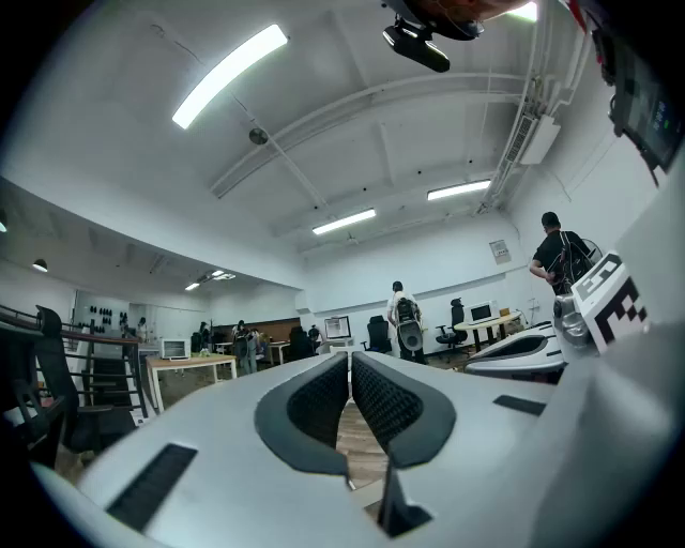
How far back from the lens is point 277,318? Roughly 467 cm.
hey which is further back, point 322,269 or point 442,157 Point 322,269.
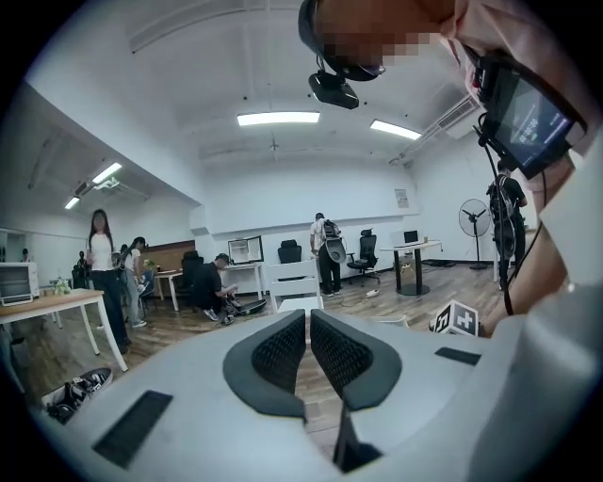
How far back from the lens is point 253,239? Roughly 248 cm.
hey which is further back, point 274,114 or point 187,225 Point 187,225.
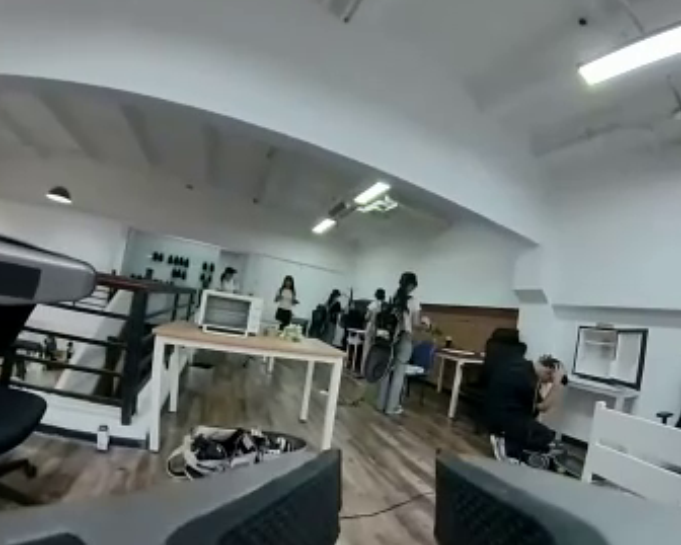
How far back from the lens is point 282,130? Roughly 200 cm.
hey which is further back, point 169,446 or point 584,424 Point 584,424.
